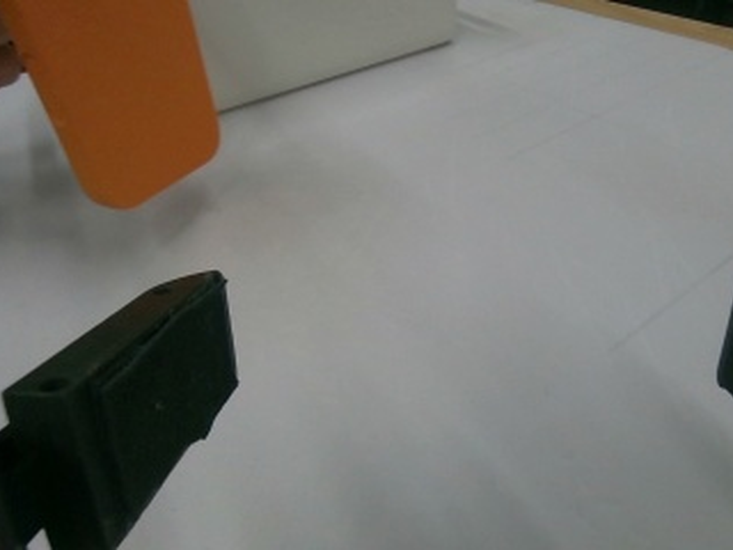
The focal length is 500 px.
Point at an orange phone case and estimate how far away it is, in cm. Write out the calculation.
Location: (108, 51)
Edges: (48, 111), (198, 44)
Apparent size = sqrt((198 - 48)^2 + (111 - 44)^2) = 164 px
Actual size: about 6.4 cm
Depth = focal length * actual size / apparent size = 500 * 6.4 / 164 = 19.5 cm
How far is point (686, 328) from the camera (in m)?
0.180
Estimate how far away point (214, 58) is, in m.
0.310
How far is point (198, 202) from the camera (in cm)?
26.1
